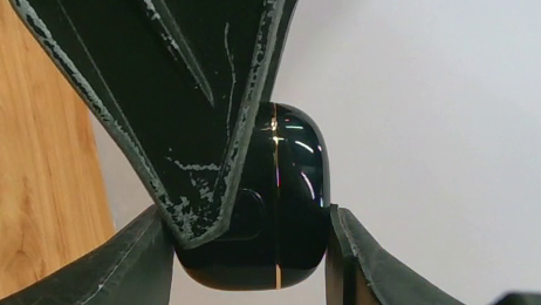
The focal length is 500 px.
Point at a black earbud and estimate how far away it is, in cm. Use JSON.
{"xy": [265, 256], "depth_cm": 13.4}
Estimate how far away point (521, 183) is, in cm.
48.9
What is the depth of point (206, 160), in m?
0.12
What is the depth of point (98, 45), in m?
0.11
